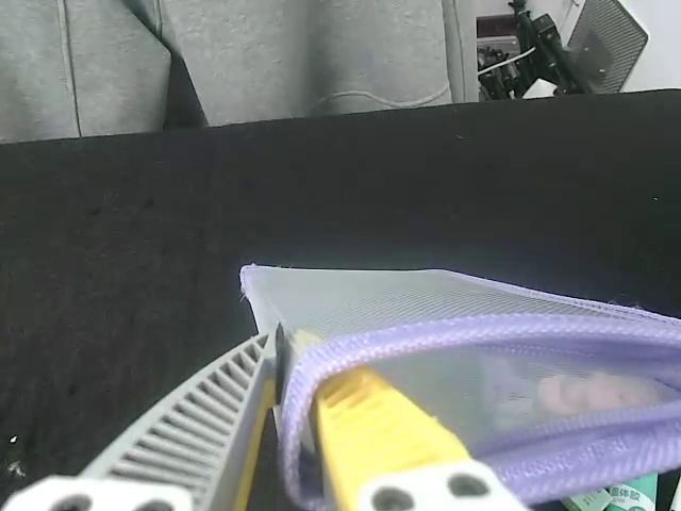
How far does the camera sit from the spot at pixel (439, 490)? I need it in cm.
Maybe 7.3 centimeters.
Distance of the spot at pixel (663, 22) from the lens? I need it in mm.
I'd estimate 1347 millimeters.
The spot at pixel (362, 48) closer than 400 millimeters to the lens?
No
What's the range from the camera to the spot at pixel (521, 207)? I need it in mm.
Roughly 340 millimeters.
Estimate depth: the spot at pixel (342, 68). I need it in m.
I'd estimate 0.685 meters.
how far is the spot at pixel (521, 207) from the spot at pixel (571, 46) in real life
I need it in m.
Just about 1.853 meters.
